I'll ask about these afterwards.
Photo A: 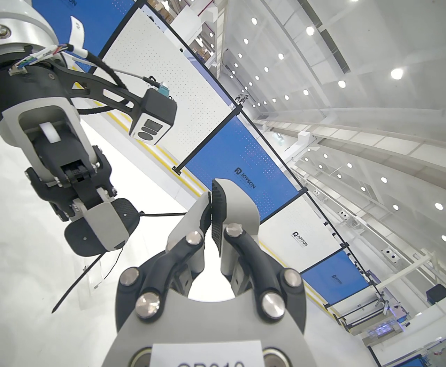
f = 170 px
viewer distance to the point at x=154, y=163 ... 174 centimetres
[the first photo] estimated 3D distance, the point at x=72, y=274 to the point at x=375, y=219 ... 652 centimetres
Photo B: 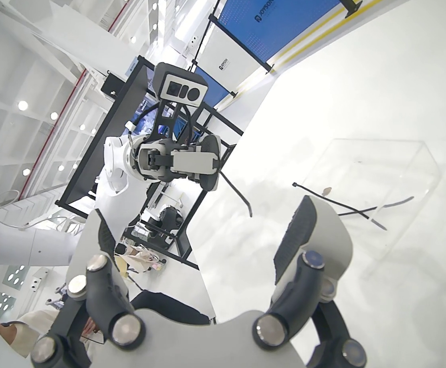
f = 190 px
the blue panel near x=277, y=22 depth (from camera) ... 191 centimetres
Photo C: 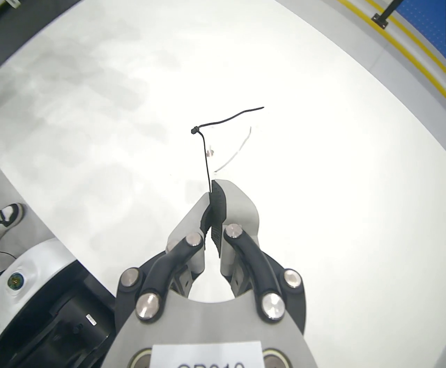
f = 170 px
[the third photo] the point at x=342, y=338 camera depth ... 23 centimetres
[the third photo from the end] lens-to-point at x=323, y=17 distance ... 297 centimetres
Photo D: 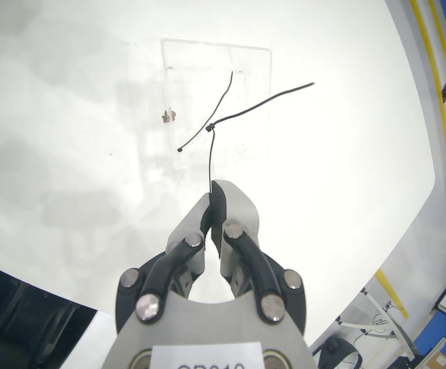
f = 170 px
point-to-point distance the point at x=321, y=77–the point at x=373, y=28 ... 14 centimetres
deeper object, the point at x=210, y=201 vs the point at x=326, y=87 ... the point at x=326, y=87
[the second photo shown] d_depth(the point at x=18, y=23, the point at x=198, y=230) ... 138 centimetres
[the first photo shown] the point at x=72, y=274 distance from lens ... 24 centimetres
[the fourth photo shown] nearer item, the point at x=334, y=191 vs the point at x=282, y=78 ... the point at x=282, y=78
